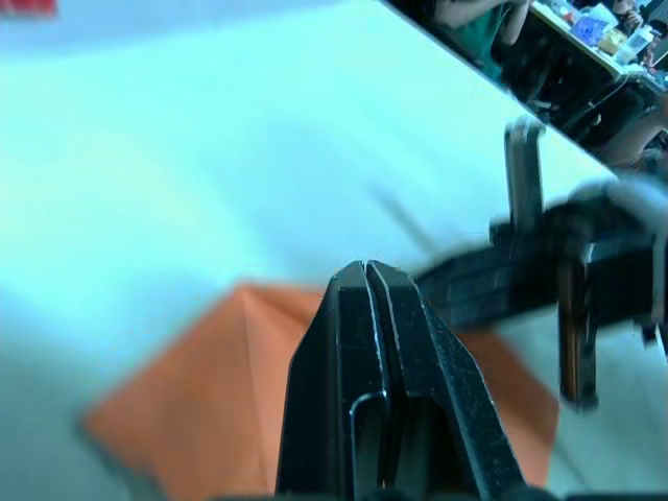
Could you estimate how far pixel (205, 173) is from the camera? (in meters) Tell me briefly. Maybe 0.193 m.
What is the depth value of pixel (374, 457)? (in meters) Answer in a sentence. The depth is 0.062 m.
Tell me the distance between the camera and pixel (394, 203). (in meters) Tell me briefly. About 0.250 m from the camera.
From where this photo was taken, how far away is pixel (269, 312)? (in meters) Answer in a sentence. It's roughly 0.158 m from the lens.
